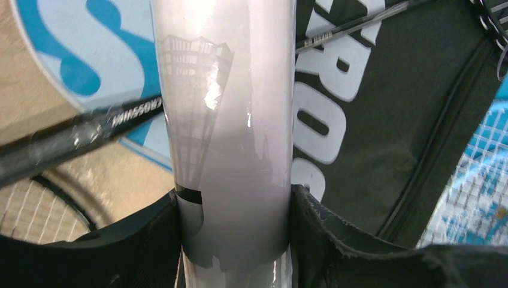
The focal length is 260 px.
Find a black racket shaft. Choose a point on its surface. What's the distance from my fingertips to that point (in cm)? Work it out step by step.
Where the fingertips would meet: pixel (244, 190), depth: about 14.8 cm
Black racket shaft: pixel (60, 142), depth: about 15.5 cm
Ahead = object depth - fingertip depth = 15.5 - 14.8 = 0.7 cm
Right of the fingertips: about -11.2 cm
Down from the fingertips: about -2.7 cm
Distance = sqrt(ahead^2 + right^2 + down^2) = sqrt(0.7^2 + (-11.2)^2 + (-2.7)^2) = 11.5 cm
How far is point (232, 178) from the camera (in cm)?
9.9
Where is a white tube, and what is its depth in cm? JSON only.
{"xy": [224, 39], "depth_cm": 8.4}
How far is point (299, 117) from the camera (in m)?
0.184
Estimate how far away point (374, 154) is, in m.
0.192
